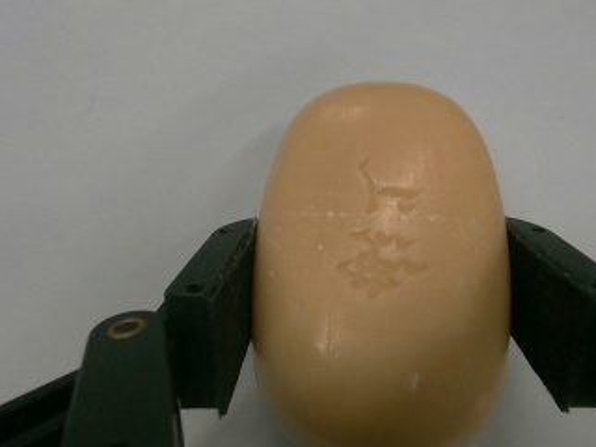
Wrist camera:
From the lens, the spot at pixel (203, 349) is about 6.9 cm away.
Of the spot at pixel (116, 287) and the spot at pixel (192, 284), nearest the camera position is the spot at pixel (192, 284).
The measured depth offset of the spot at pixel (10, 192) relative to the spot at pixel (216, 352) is 7.0 cm.
